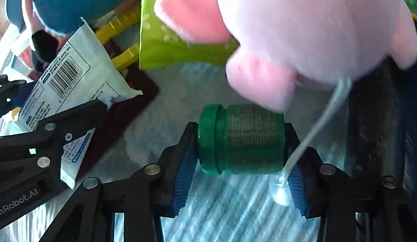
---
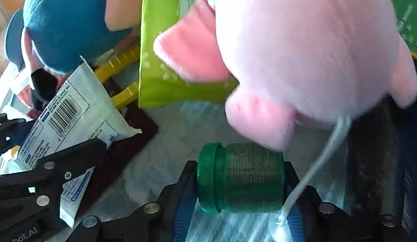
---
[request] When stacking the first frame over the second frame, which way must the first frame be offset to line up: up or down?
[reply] Down.
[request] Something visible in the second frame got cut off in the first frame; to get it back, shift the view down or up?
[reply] Up.
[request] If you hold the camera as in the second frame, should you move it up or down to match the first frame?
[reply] Down.
